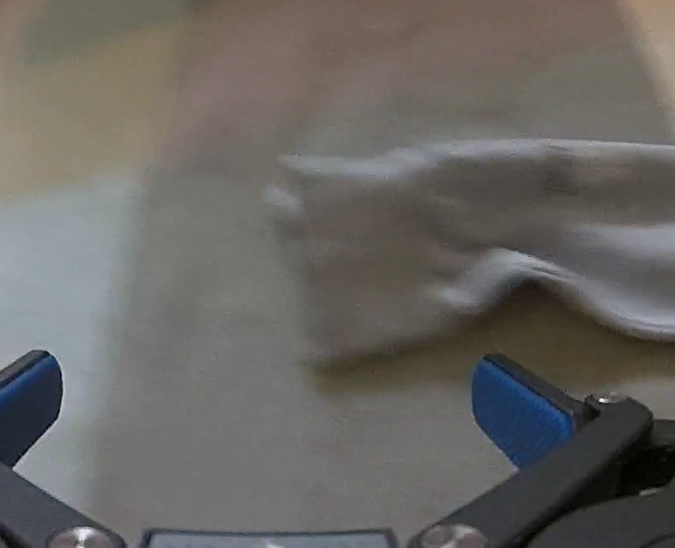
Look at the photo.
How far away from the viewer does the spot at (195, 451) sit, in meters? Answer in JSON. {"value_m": 0.211}
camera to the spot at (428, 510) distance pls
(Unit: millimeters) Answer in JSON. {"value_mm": 174}
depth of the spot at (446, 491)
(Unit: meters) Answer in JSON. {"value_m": 0.174}
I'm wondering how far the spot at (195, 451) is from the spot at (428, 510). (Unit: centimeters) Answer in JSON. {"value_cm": 8.4}
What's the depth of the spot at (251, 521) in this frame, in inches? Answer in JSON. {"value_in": 7.5}
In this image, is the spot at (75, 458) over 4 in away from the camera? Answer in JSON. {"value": true}
